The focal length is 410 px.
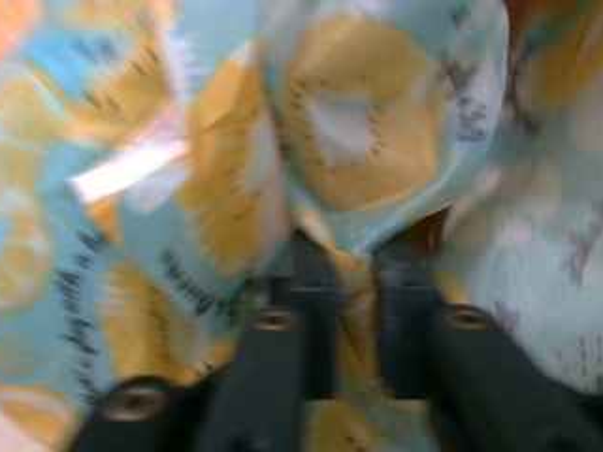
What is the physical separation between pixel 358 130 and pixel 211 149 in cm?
3.5

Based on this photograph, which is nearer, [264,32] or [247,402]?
[247,402]

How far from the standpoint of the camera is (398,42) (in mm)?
92

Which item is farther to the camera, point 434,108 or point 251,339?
point 434,108

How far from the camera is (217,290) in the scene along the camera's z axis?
9.7 centimetres

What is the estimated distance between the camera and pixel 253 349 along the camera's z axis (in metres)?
0.064

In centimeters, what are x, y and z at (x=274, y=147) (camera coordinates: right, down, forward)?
(-0.6, -1.8, 9.5)

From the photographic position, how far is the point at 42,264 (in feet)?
0.333

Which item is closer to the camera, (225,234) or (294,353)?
(294,353)

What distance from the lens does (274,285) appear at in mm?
89

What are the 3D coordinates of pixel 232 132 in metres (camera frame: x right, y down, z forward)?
(-0.014, -0.020, 0.086)

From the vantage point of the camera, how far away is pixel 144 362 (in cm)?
10.5

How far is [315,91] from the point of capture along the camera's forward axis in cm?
9.3

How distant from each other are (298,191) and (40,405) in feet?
0.280

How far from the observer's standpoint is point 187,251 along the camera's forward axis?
0.294ft

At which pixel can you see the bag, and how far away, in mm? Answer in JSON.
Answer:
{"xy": [357, 132], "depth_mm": 97}

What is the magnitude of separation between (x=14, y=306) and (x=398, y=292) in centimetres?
9.2

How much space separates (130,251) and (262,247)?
0.030 meters
